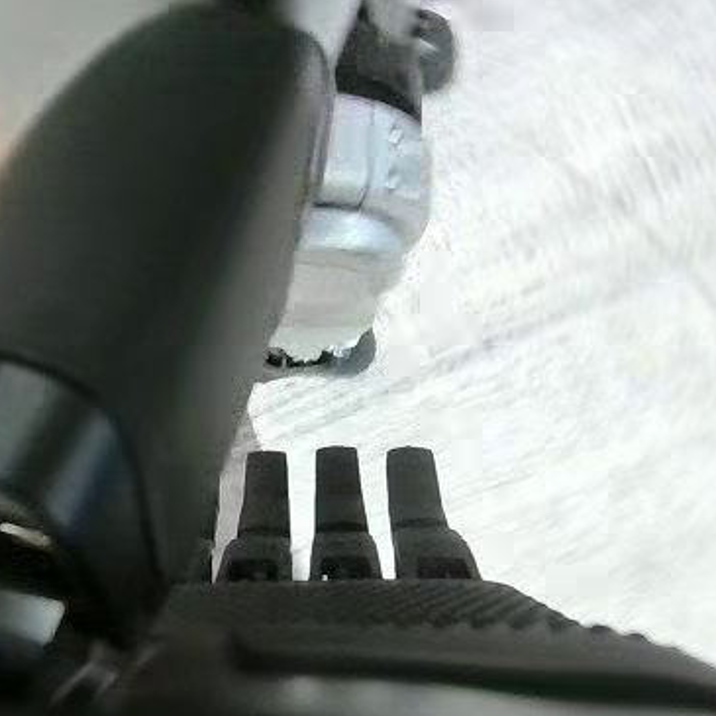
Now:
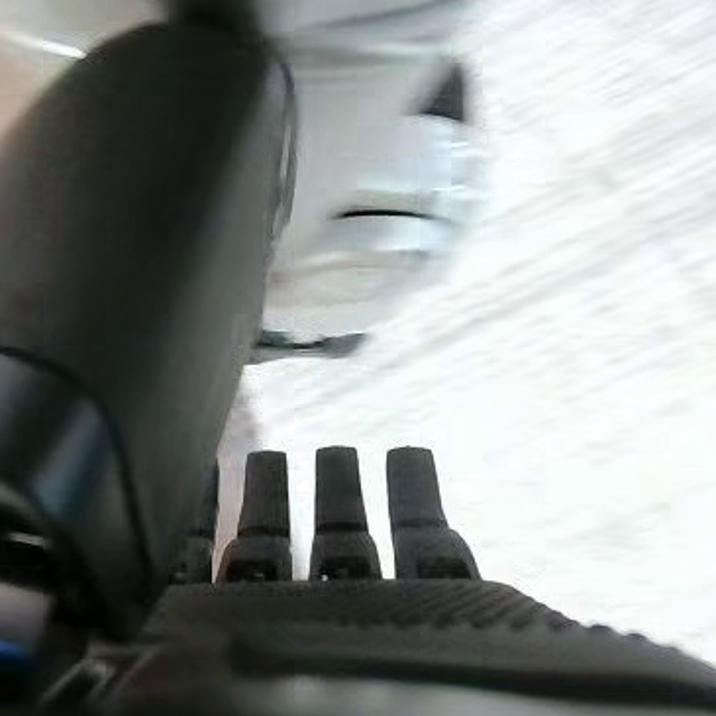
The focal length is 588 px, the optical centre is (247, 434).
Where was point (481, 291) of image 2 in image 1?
[494, 311]
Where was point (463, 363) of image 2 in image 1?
[475, 385]
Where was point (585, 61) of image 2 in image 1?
[601, 83]
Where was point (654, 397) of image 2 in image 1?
[678, 424]
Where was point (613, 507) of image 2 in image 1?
[635, 540]
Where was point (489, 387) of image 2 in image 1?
[502, 410]
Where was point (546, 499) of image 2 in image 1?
[562, 529]
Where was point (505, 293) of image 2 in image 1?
[518, 314]
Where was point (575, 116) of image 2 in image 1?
[592, 137]
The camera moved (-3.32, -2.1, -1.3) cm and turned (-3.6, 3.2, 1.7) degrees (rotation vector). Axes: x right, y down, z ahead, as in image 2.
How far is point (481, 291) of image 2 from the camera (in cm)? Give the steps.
Same point in image 1: (494, 311)
Lens distortion: small
Corrected for the turn = (494, 311) rotated by (3.6, -3.2, -1.7) degrees = (455, 268)
Parallax in x = 455 − 481 = -26 px
Pixels from centre = 455 − 247 = 208 px
Depth = (focal length × move right − pixels from centre × move ahead) / parallax = (588 × (-3.32) − 208 × (-1.3)) / (-26) = (-1952.16 − (-270.4)) / (-26) = -1681.76 / (-26) = 64.7 cm
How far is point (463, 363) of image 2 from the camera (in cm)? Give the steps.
Same point in image 1: (475, 385)
Lens distortion: small
Corrected for the turn = (475, 385) rotated by (3.6, -3.2, -1.7) degrees = (437, 343)
Parallax in x = 437 − 463 = -26 px
Pixels from centre = 437 − 247 = 190 px
Depth = (focal length × move right − pixels from centre × move ahead) / parallax = (588 × (-3.32) − 190 × (-1.3)) / (-26) = (-1952.16 − (-247)) / (-26) = -1705.16 / (-26) = 65.6 cm
